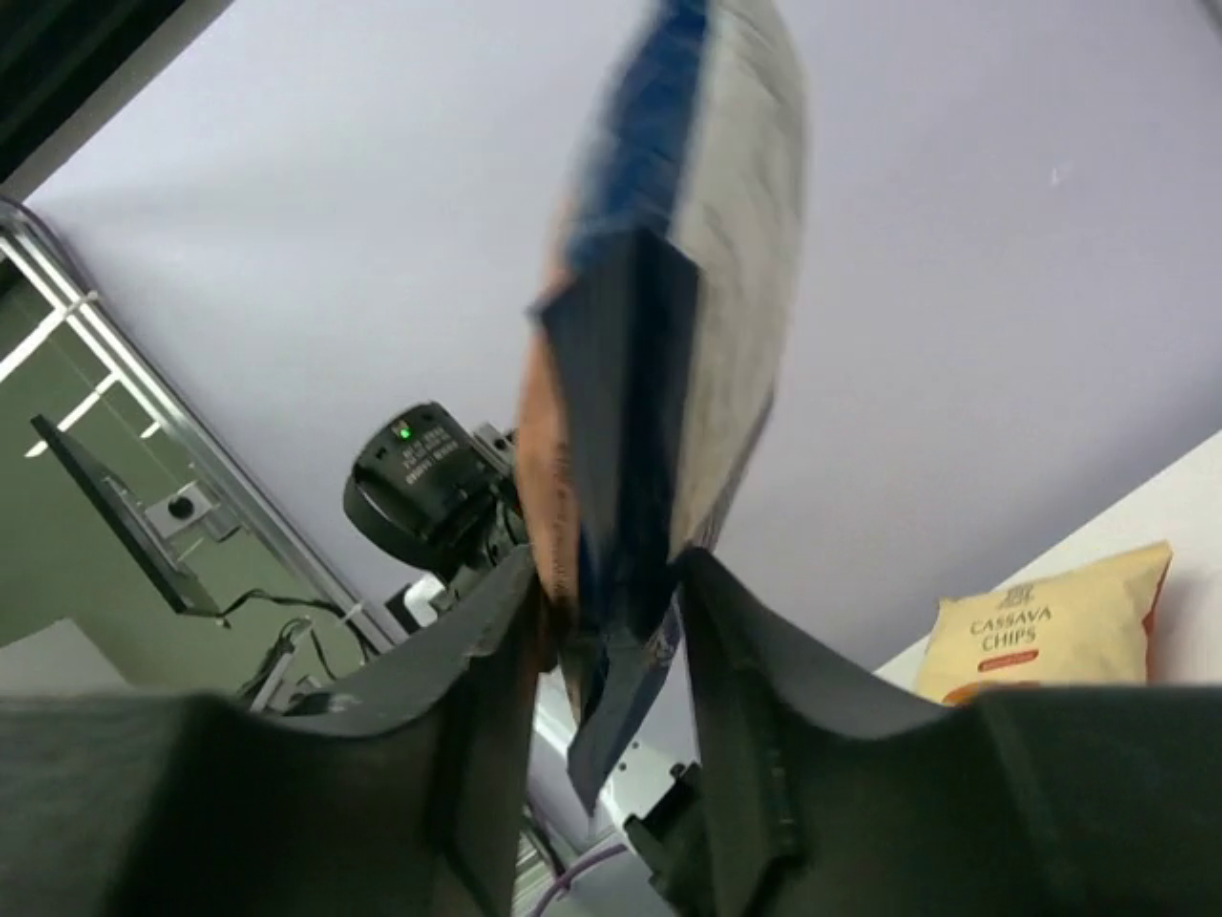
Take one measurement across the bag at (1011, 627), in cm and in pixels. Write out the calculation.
True size ≈ 16.5 cm
Edge pixels: (930, 637), (1154, 612)
Apparent size = √((1154 - 930)² + (637 - 612)²) = 225 px
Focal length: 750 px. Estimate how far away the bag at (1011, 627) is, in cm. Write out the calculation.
Depth = focal length × true size / apparent size = 750 × 16.5 / 225 = 55.0 cm
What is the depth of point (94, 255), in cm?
78.1
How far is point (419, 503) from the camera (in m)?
0.340
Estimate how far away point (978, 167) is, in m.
0.706
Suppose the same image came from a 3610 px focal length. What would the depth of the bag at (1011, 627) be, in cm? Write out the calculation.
Depth = focal length × true size / apparent size = 3610 × 16.5 / 225 = 264.7 cm
